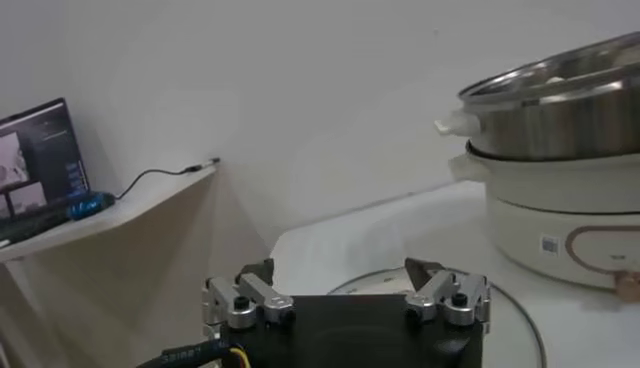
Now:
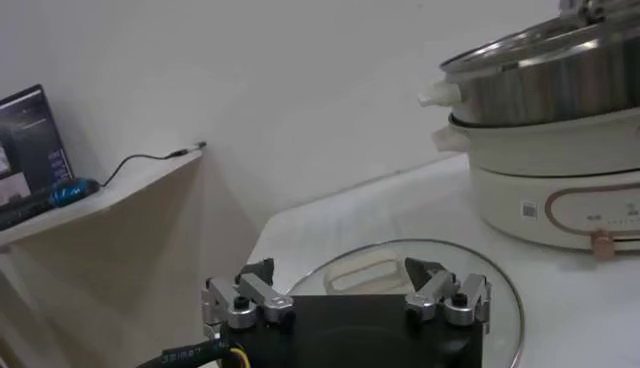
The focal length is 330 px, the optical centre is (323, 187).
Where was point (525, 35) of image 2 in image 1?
[544, 64]
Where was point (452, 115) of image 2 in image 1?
[469, 143]
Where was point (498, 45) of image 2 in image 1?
[516, 73]
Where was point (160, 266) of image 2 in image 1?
[169, 279]
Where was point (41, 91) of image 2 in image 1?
[63, 104]
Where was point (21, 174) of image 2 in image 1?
[39, 184]
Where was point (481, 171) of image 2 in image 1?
[499, 202]
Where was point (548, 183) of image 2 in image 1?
[569, 219]
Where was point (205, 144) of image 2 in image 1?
[219, 160]
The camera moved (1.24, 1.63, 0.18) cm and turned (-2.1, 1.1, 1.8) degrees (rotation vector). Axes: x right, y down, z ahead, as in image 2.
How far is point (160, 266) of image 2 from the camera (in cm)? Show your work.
Same point in image 1: (169, 279)
Lens distortion: small
Corrected for the turn = (169, 279) rotated by (2.1, -1.1, -1.8) degrees = (166, 272)
Parallax in x = 166 - 160 = 6 px, too small to triangulate
Depth by eye ~ 88.5 cm
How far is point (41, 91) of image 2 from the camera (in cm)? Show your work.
Same point in image 1: (63, 104)
Lens distortion: small
Corrected for the turn = (63, 104) rotated by (2.1, -1.1, -1.8) degrees = (47, 98)
Parallax in y = 98 - 91 = 7 px, too small to triangulate
Depth by eye ~ 74.2 cm
